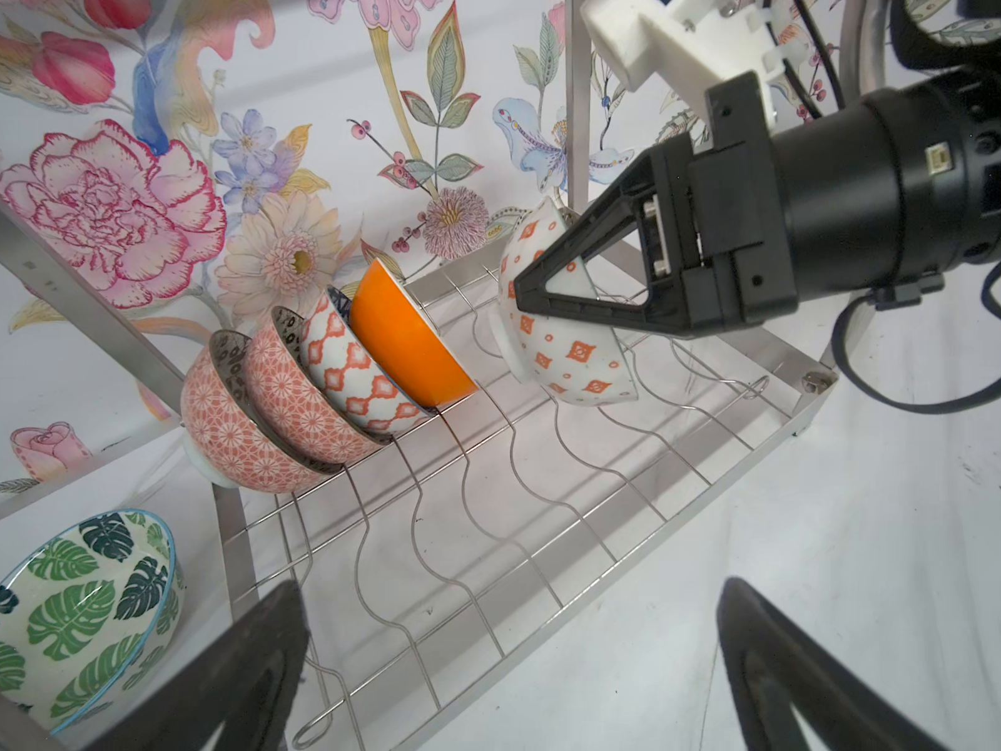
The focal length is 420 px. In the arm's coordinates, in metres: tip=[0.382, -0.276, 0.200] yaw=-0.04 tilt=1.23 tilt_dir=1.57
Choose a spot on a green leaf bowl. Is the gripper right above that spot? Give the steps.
Green leaf bowl: at (75, 617)
Going straight down, the gripper lands at: (553, 714)
Gap right in the image: about -0.317 m
Gap up in the image: about 0.050 m
Image right, in the arm's axes = (cos(yaw), sin(yaw)) = (cos(-0.04), sin(-0.04)) = (0.999, -0.040)
Image up, in the arm's axes = (-sin(yaw), cos(yaw)) = (0.040, 0.999)
Move = gap right * image right + gap up * image up = -0.317 * (0.999, -0.040) + 0.050 * (0.040, 0.999) = (-0.315, 0.063) m
Goal = tip + move = (0.382, -0.276) + (-0.315, 0.063) = (0.067, -0.213) m
Distance to move = sqrt((-0.315)^2 + 0.063^2) = 0.321 m
Lined up (within 0.02 m)? 0.321 >= 0.02, so no
